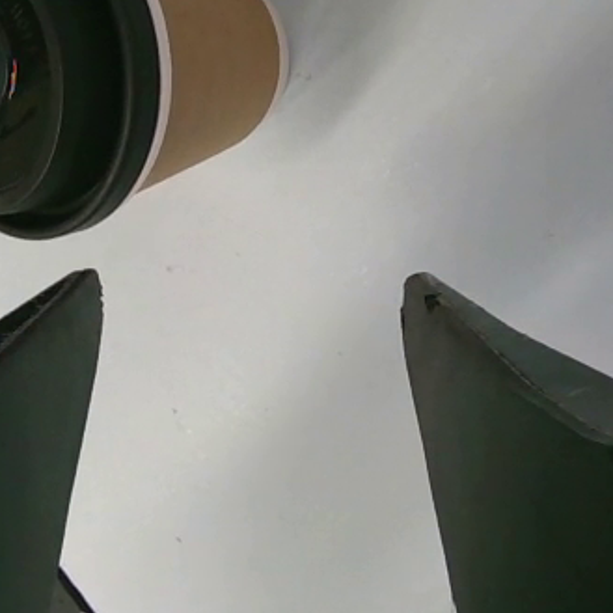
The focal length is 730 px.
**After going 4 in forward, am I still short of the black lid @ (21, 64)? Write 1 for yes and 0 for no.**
0

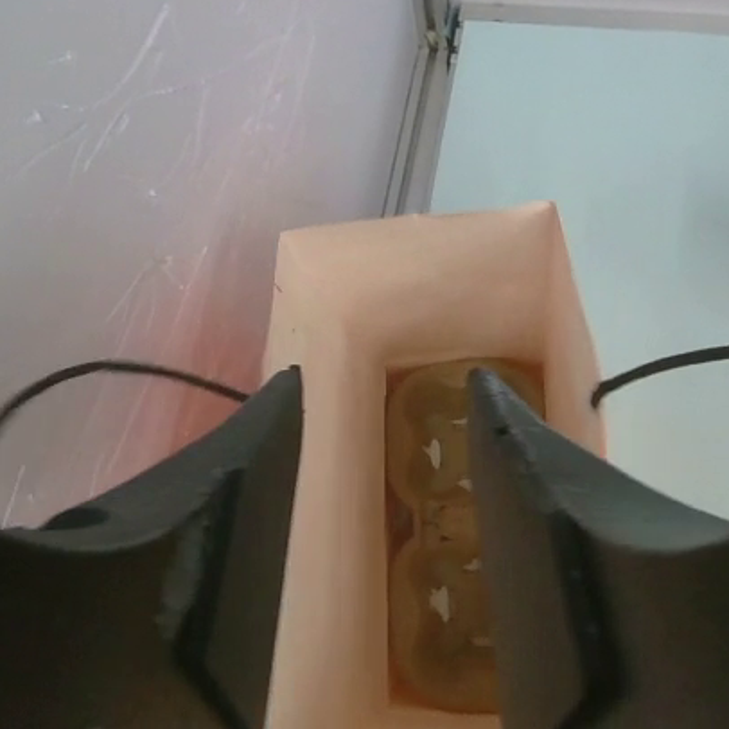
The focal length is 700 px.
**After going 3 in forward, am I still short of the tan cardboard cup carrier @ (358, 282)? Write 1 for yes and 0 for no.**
1

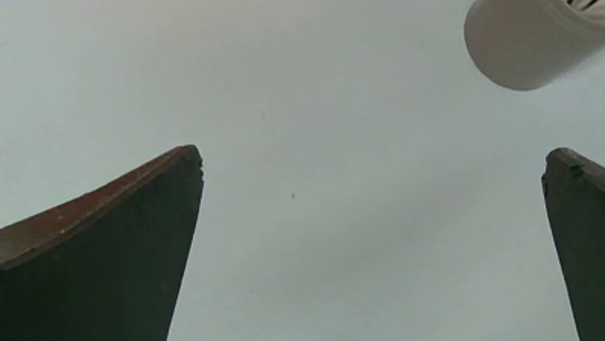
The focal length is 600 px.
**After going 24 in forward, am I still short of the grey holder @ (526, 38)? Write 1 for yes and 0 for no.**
0

